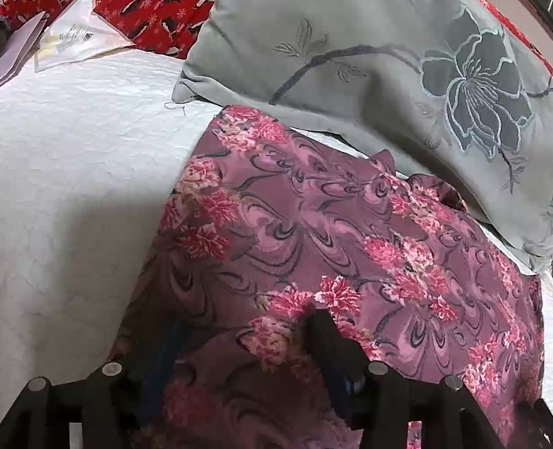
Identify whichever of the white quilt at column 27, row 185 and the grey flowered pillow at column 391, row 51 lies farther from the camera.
The grey flowered pillow.

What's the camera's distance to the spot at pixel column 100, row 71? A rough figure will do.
242 mm.

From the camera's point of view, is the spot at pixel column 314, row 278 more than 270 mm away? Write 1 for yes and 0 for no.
0

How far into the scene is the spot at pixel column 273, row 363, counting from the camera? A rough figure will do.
94 mm.

